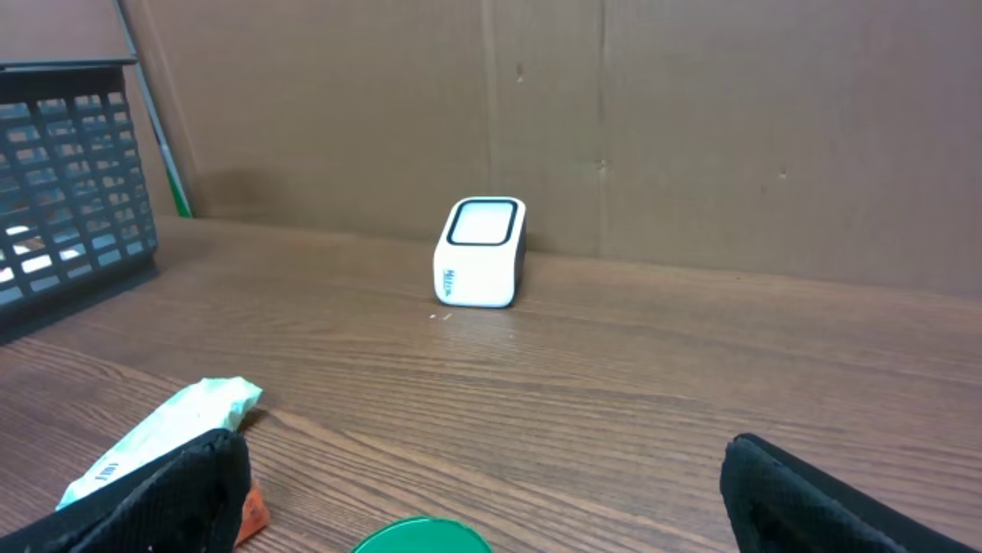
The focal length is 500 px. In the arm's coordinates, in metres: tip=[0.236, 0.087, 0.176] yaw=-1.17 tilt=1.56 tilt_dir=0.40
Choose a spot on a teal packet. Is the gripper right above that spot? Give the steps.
Teal packet: pixel (209, 406)
Where the gripper would land: below the image
Gap right in the image: about -0.221 m
Gap up in the image: about 0.222 m
Image right, in the arm's axes = (cos(yaw), sin(yaw)) = (cos(-1.17), sin(-1.17)) = (0.390, -0.921)
Image up, in the arm's axes = (-sin(yaw), cos(yaw)) = (0.921, 0.390)
Move = gap right * image right + gap up * image up = -0.221 * (0.390, -0.921) + 0.222 * (0.921, 0.390) = (0.118, 0.290) m
Goal = tip + move = (0.236, 0.087) + (0.118, 0.290) = (0.354, 0.377) m
Distance to move = sqrt(0.118^2 + 0.290^2) = 0.313 m
Lined up (within 0.02 m)? 0.313 >= 0.02, so no
